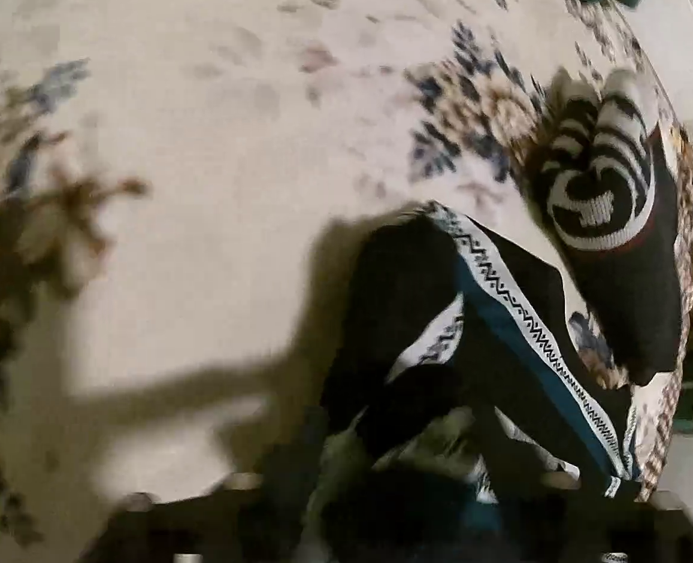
Which sits further from the lens, the point at 374,115 or the floral blanket @ 228,105?
the point at 374,115

The point at 575,90 is how far from the camera (millimeters)?
301 mm

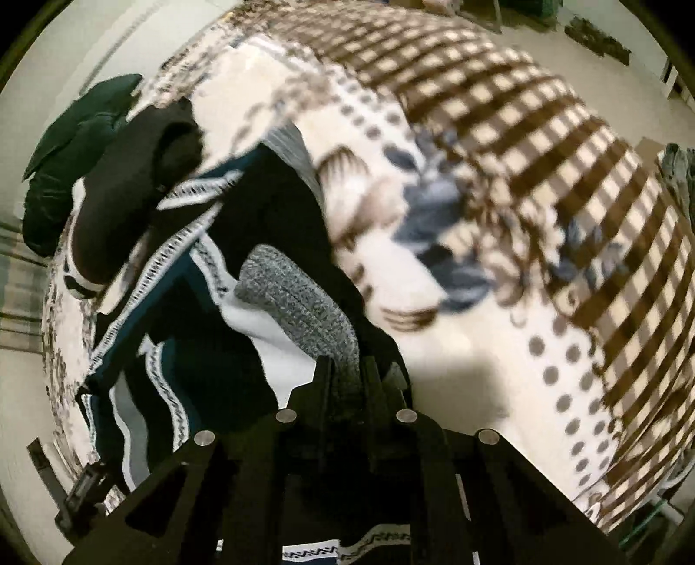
Which sits further from the lens, the sweater @ 174,304 or the blanket @ 478,217?
the sweater

The point at 324,175 is how far from the camera (millimeters)?
180 mm

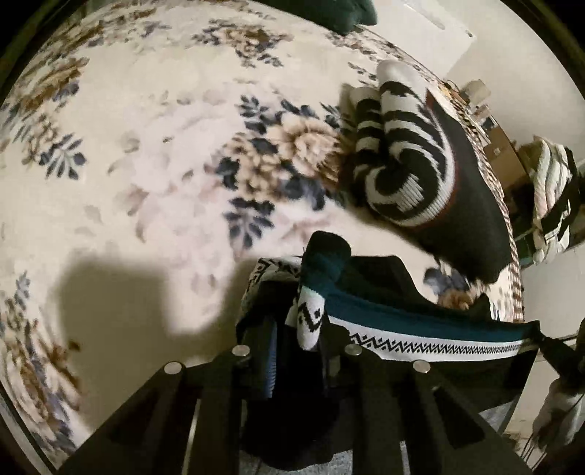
Which sits further from the lens, the point at 143,343 or the floral blanket @ 164,154?
the floral blanket @ 164,154

The point at 222,338 is how far from the camera (millimeters)?
131 mm

